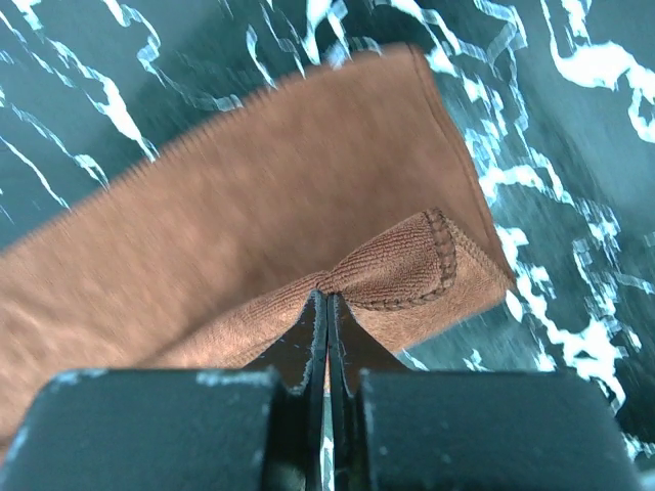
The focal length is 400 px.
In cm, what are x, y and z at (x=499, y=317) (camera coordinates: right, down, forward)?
(9.8, 3.9, 23.2)

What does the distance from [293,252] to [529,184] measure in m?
0.132

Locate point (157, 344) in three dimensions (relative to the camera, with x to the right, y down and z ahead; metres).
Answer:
(-0.117, 0.063, 0.268)

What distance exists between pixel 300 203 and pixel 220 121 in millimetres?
60

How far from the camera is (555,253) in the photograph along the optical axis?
215 millimetres

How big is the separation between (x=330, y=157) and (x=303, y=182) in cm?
2.0

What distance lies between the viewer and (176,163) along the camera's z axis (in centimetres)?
22.1

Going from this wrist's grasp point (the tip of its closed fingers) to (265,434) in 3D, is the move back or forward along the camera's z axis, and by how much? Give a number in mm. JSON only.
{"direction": "back", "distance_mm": 114}

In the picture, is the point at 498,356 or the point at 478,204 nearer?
the point at 478,204

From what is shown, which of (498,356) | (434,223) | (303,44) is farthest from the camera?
(498,356)

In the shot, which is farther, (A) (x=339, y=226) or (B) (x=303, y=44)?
(A) (x=339, y=226)

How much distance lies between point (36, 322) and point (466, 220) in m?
0.291

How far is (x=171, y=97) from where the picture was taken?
0.211 m

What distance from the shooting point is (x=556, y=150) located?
19.7 centimetres

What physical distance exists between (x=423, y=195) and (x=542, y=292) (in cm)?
8.8

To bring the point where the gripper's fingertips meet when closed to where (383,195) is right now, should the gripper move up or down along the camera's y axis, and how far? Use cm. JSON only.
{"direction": "up", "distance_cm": 4.8}

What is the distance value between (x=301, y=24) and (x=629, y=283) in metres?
0.219

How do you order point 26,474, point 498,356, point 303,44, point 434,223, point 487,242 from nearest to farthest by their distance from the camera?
1. point 26,474
2. point 434,223
3. point 303,44
4. point 487,242
5. point 498,356

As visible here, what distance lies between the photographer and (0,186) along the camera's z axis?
24.2 cm

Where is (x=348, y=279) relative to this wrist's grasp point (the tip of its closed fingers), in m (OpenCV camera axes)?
(0.009, -0.007, 0.019)

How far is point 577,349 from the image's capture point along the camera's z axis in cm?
23.4

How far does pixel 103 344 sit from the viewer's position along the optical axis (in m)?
0.274

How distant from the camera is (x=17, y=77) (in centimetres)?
21.7

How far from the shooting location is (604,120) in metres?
0.189

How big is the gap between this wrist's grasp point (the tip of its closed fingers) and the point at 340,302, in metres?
0.019

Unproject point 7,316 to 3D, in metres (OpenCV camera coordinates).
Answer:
(-0.226, 0.047, 0.277)

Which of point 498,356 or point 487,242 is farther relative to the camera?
point 498,356
